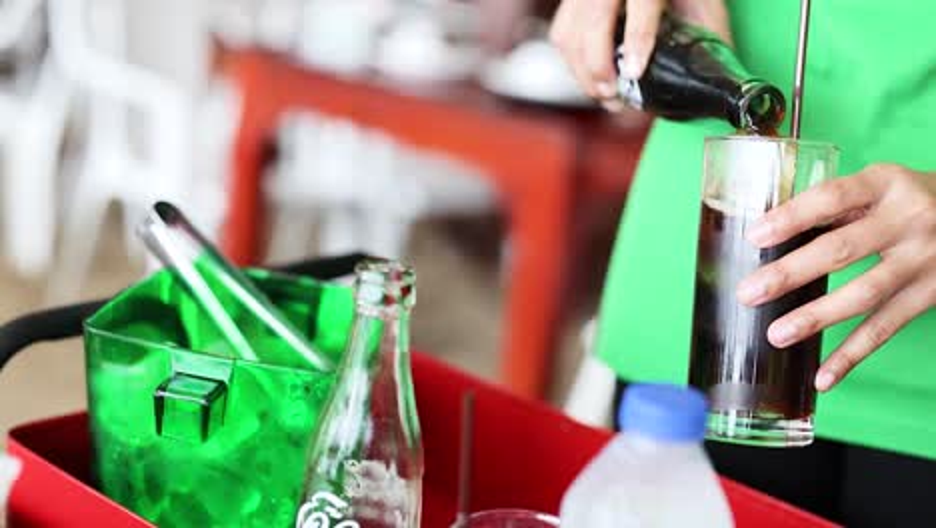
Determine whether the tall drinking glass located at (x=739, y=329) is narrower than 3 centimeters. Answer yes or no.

no

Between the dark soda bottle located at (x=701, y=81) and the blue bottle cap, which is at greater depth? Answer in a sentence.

My answer is the dark soda bottle.

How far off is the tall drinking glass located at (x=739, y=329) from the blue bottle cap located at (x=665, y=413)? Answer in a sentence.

They're about 13.3 centimeters apart.

